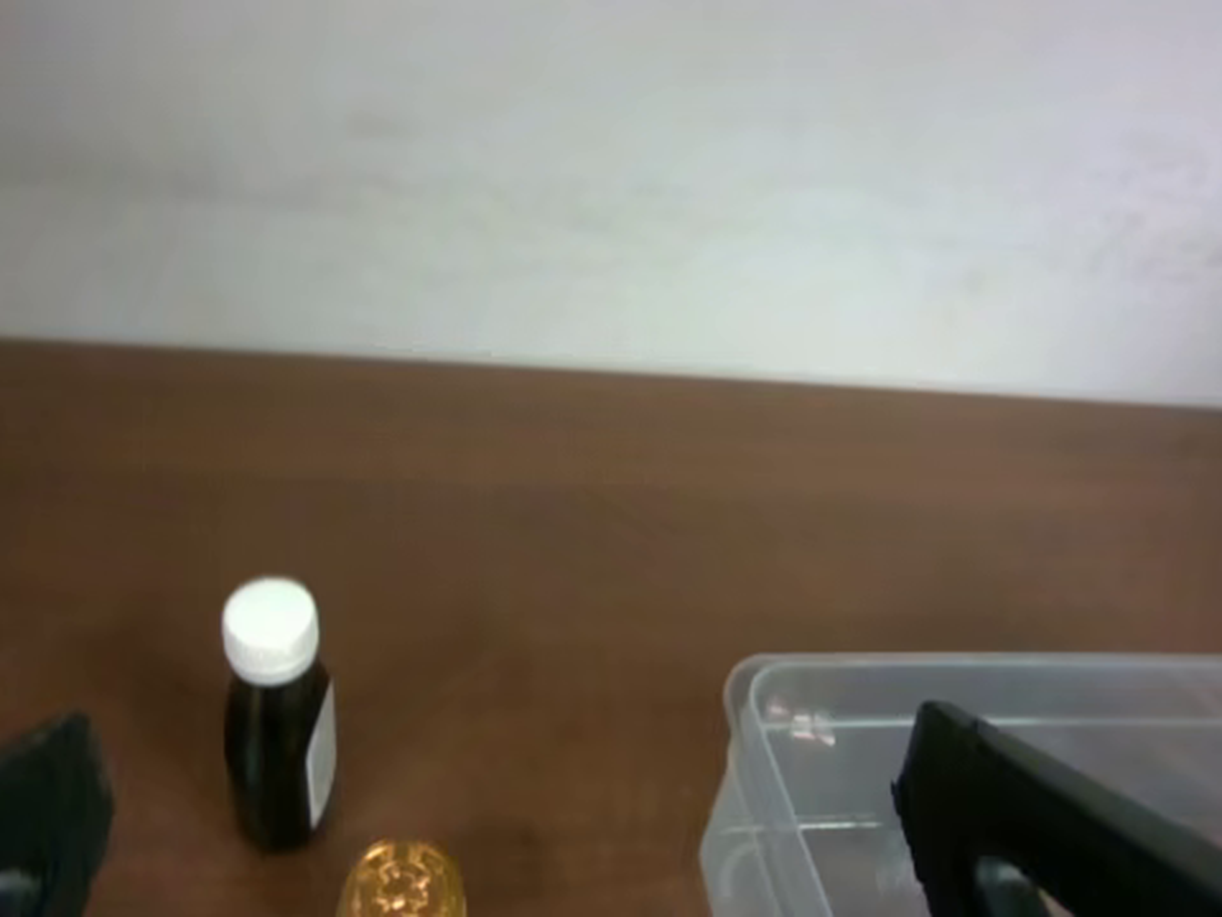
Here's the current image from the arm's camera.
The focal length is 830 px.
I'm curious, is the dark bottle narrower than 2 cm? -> No.
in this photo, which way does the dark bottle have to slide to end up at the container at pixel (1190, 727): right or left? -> Right.
